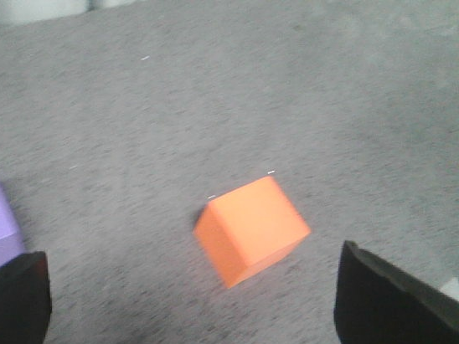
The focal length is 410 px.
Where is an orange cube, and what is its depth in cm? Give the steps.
Position in the image: (251, 226)
Endpoints: (207, 253), (291, 202)
Apparent span = √((291 − 207)² + (253 − 202)²) = 98 px
True span ≈ 8.4 cm
Distance from the camera = focal length × true span ÷ apparent span = 410 × 8.4 ÷ 98 = 35.1 cm
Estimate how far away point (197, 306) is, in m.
0.339
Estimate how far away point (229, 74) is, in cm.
49.7
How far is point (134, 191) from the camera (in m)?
0.386
